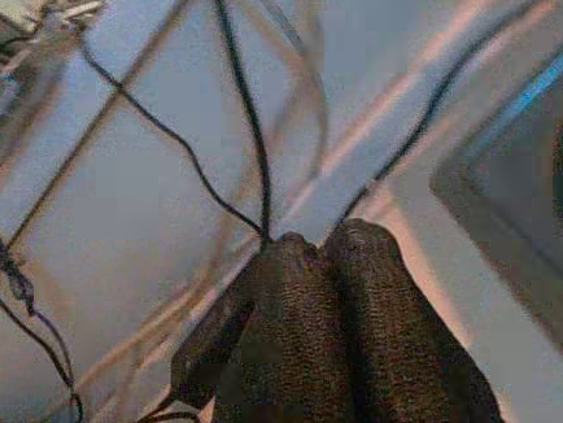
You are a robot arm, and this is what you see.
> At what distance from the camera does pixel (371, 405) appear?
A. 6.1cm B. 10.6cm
A.
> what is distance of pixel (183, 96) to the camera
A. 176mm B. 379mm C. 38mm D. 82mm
B.
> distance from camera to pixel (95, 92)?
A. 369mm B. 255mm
A.
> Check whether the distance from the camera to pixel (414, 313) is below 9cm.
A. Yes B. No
A.
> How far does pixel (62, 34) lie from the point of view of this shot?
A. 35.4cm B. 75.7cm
A.
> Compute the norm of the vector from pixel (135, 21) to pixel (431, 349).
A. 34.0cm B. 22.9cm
A.
